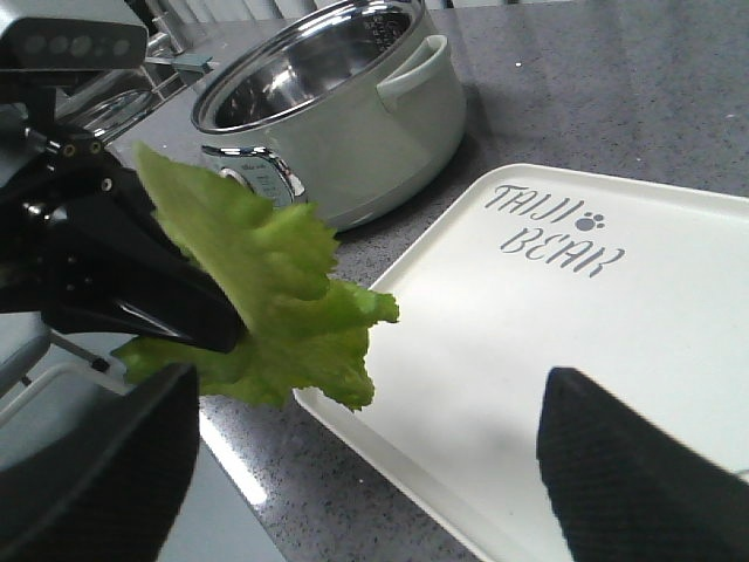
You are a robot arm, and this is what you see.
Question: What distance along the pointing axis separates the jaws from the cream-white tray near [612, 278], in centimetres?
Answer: 24.0 centimetres

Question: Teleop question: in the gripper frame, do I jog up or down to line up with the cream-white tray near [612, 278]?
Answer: down

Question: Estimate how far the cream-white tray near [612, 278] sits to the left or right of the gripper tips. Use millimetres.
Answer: 154 millimetres right

